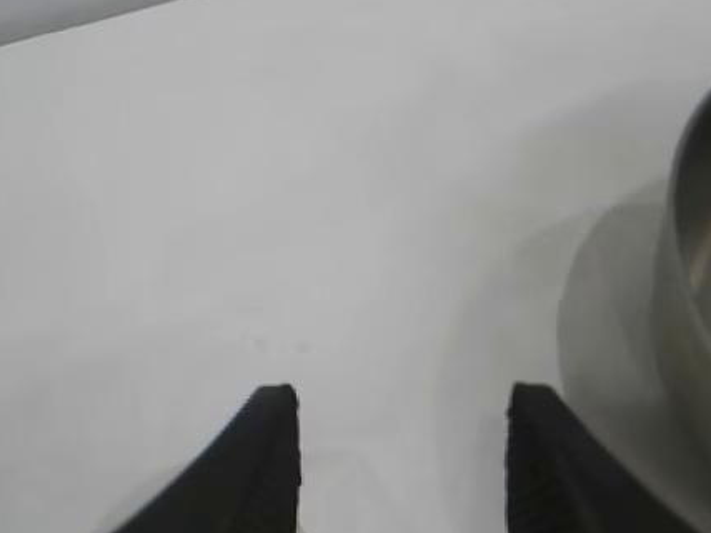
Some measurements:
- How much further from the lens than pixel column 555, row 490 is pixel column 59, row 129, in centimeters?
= 29.6
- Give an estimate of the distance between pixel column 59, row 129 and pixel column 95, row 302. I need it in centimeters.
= 9.3
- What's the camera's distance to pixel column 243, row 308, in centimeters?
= 34.6
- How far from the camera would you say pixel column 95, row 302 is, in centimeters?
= 34.5
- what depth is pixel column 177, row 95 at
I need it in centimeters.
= 40.2
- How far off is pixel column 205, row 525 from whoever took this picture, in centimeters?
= 8.5
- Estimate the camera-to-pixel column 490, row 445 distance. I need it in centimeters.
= 32.1
